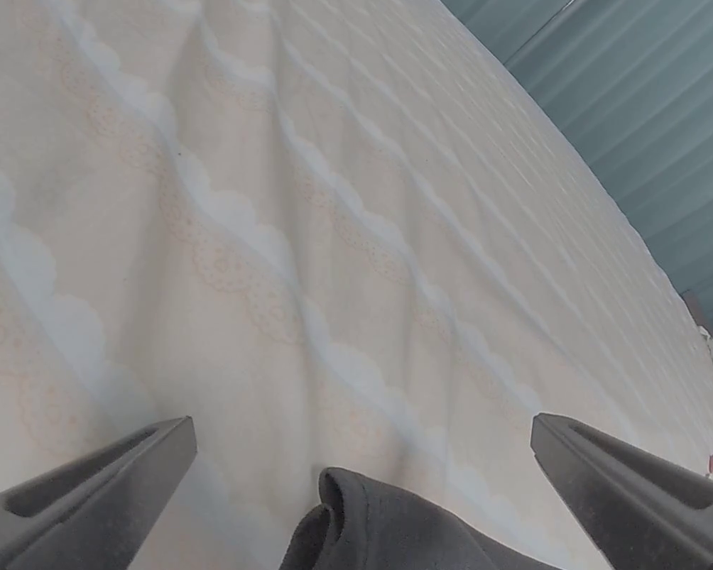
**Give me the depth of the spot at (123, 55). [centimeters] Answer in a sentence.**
Measured from the camera, the spot at (123, 55) is 14.6 cm away.

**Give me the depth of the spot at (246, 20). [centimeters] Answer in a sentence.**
Measured from the camera, the spot at (246, 20) is 22.2 cm away.

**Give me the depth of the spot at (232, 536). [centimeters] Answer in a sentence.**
Measured from the camera, the spot at (232, 536) is 9.7 cm away.

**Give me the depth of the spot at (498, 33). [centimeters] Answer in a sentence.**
Measured from the camera, the spot at (498, 33) is 116.4 cm away.

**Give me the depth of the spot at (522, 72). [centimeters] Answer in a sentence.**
Measured from the camera, the spot at (522, 72) is 120.3 cm away.

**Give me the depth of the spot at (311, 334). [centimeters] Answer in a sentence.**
Measured from the camera, the spot at (311, 334) is 14.6 cm away.

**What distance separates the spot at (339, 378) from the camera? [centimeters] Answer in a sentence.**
The picture puts the spot at (339, 378) at a depth of 14.6 cm.

